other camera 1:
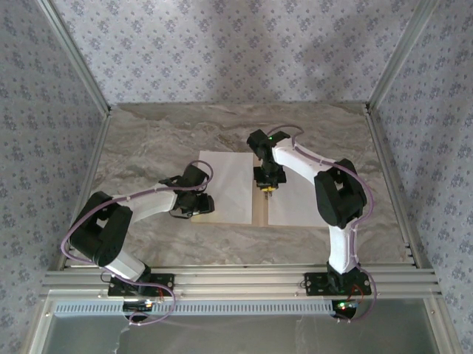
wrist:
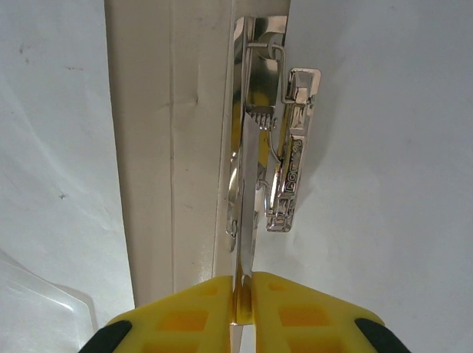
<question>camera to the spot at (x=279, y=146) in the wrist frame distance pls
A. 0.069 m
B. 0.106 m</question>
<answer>B</answer>
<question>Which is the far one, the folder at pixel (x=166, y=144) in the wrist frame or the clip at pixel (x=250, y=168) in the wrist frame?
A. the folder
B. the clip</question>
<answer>A</answer>
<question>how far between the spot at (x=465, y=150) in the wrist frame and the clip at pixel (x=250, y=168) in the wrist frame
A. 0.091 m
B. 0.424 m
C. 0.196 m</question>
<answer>A</answer>
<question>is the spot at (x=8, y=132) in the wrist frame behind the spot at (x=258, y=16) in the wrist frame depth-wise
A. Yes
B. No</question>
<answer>A</answer>
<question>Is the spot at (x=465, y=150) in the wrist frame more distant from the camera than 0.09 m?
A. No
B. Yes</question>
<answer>B</answer>
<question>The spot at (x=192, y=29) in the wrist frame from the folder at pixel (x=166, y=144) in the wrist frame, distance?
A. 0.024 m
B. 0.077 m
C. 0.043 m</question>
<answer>C</answer>
